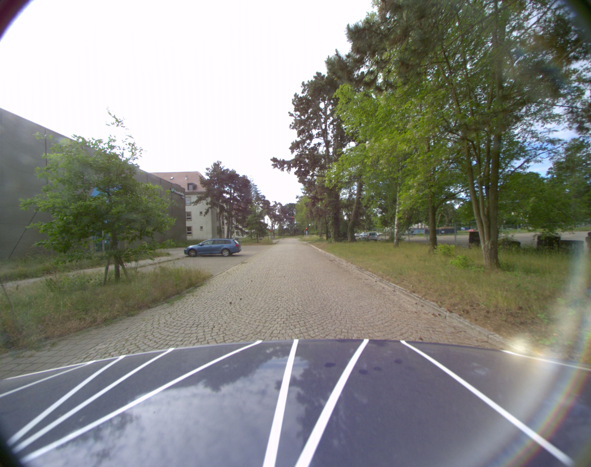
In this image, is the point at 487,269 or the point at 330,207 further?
the point at 330,207

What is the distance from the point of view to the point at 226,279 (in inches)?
335

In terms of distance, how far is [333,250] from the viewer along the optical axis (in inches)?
665

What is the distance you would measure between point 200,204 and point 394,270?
48.9 meters

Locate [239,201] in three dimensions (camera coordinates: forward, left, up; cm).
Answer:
(4366, 1214, 715)

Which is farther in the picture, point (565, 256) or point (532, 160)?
point (565, 256)

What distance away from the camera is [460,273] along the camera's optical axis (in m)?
6.67

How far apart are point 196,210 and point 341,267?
45941 mm

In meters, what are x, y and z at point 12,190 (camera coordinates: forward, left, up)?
(13.67, 18.74, 2.95)

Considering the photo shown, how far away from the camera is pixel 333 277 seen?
26.5 ft

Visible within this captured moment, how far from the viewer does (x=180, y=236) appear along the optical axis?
3422 centimetres

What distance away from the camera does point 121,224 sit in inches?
243

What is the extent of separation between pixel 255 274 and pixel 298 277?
2.20m

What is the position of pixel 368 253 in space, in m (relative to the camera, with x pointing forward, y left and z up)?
(12.34, -4.26, -1.06)

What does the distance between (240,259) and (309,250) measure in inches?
319

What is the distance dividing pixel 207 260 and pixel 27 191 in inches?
523

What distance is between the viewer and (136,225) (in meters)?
6.44

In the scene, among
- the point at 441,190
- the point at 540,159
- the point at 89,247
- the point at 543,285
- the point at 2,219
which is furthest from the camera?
the point at 2,219

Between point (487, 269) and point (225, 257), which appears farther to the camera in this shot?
point (225, 257)

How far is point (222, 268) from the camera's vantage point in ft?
38.4

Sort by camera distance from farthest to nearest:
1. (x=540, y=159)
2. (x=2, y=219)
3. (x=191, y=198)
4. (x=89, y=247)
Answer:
(x=191, y=198)
(x=2, y=219)
(x=89, y=247)
(x=540, y=159)

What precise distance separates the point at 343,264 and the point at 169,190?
31.1 meters

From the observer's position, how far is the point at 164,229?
7219 millimetres
